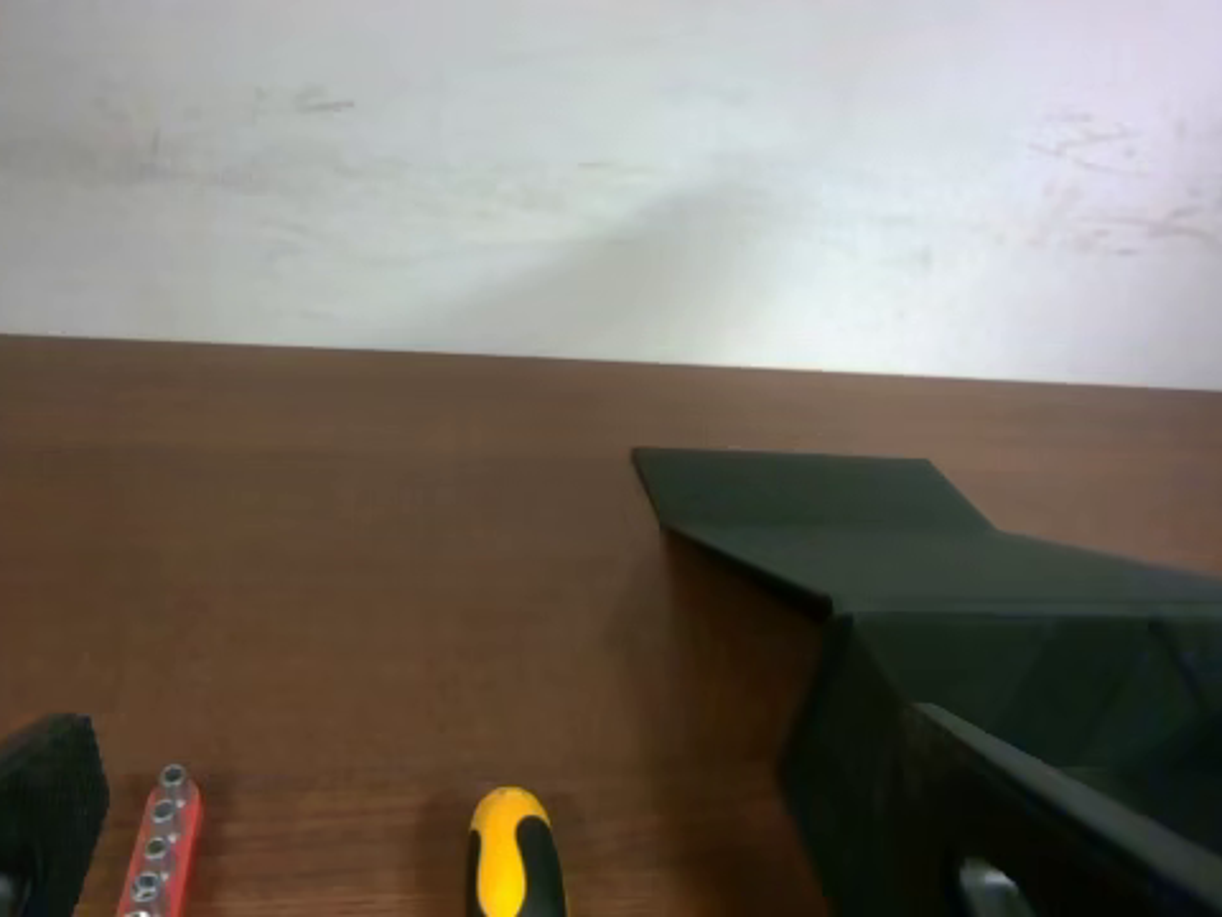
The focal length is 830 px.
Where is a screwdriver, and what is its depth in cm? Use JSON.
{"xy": [510, 854], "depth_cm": 24.0}
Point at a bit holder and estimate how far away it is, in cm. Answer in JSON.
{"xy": [159, 844], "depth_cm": 24.8}
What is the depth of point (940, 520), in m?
0.488
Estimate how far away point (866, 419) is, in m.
0.608
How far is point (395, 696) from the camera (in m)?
0.331
